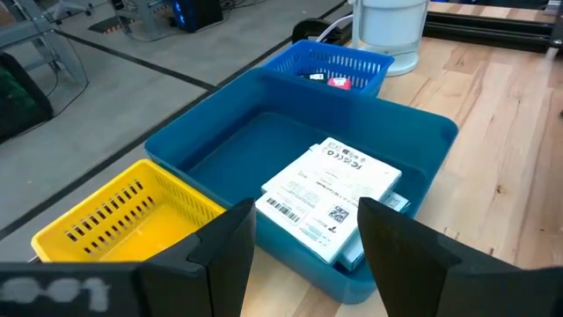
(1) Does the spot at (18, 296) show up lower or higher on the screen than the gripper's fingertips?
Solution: Lower
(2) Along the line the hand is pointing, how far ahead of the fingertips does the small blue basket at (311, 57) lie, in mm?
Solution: 372mm
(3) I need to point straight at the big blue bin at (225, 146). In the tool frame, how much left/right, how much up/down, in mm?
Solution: Left by 85mm / down by 51mm
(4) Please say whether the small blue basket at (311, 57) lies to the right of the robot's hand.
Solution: Yep
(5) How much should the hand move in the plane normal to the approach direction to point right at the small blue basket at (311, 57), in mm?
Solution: Right by 33mm / up by 56mm
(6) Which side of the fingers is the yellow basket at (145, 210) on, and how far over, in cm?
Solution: Left by 15.4cm
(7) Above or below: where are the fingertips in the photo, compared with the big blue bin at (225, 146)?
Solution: Below
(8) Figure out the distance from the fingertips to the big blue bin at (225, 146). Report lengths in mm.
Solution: 271mm
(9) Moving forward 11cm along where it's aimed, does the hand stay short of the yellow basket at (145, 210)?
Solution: Yep
